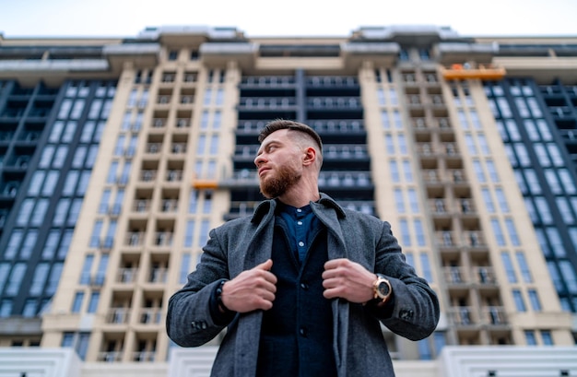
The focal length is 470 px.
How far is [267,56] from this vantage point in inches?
2295

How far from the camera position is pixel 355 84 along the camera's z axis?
5288 centimetres

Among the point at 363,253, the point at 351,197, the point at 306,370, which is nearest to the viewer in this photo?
the point at 306,370

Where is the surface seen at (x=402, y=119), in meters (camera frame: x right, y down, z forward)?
(11.55, -7.01, 47.25)

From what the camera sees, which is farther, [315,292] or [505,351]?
[505,351]

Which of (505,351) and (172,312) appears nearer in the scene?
(172,312)

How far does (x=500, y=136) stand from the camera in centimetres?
4612

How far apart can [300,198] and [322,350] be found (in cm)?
128

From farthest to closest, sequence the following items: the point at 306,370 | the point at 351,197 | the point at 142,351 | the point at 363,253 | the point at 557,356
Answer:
the point at 351,197 > the point at 142,351 > the point at 557,356 > the point at 363,253 > the point at 306,370

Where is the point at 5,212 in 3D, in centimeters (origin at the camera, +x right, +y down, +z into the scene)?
(-2662, 225, 4375)

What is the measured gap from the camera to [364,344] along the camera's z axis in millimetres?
2873

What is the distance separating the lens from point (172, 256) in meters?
37.9

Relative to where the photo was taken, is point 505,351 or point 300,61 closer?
point 505,351

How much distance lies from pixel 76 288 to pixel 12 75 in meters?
31.7

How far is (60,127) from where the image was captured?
162 ft

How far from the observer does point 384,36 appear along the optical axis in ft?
175

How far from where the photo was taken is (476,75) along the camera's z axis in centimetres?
4991

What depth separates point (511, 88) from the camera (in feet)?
172

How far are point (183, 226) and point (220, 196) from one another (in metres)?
4.41

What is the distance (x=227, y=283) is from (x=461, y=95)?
51.1m

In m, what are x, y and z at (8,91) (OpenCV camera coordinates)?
(-32.39, -11.21, 53.94)

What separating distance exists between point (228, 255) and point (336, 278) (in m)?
0.95

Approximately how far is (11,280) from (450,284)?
35329 millimetres
